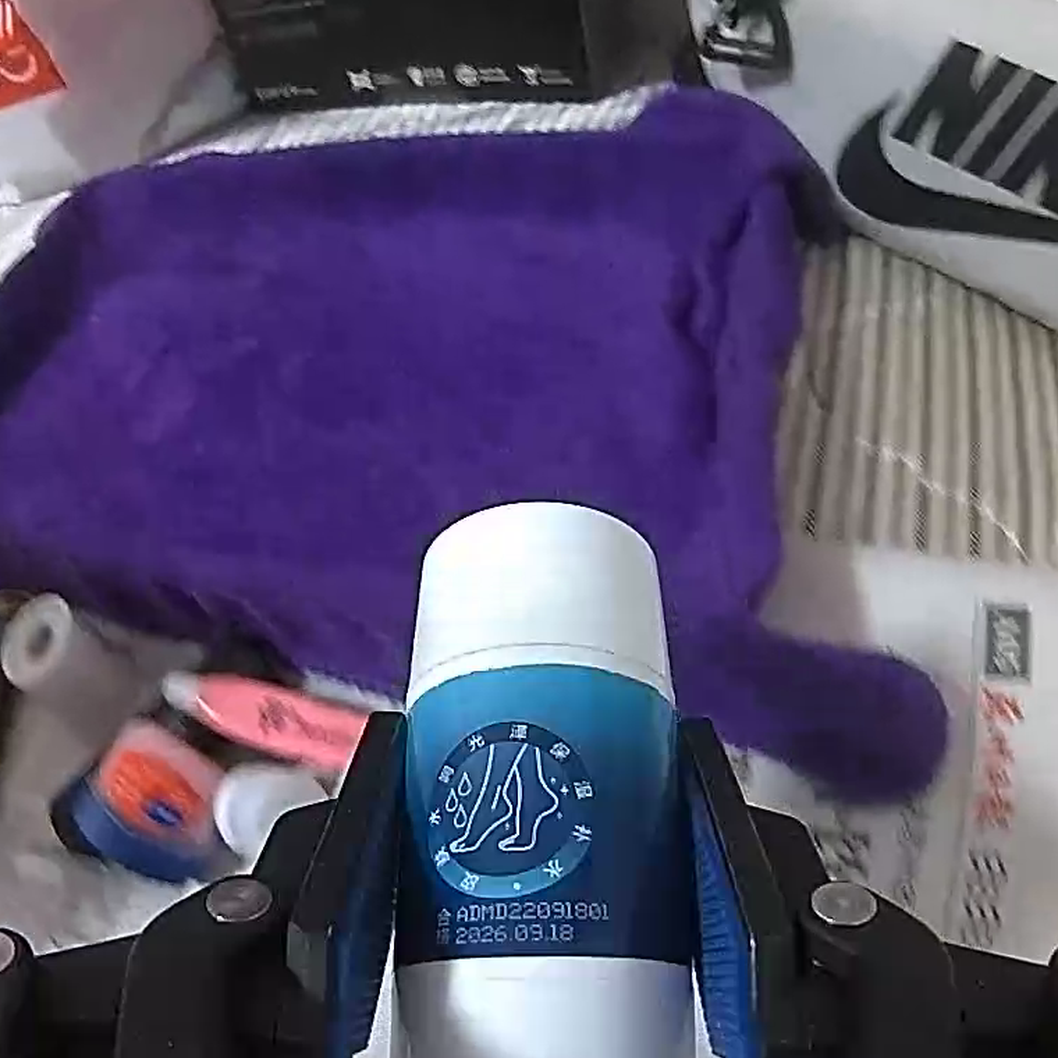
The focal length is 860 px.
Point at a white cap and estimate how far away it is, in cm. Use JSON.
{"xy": [521, 582], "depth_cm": 10.3}
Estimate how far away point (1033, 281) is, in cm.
24.2
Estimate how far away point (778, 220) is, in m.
0.261
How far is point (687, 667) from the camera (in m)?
0.177
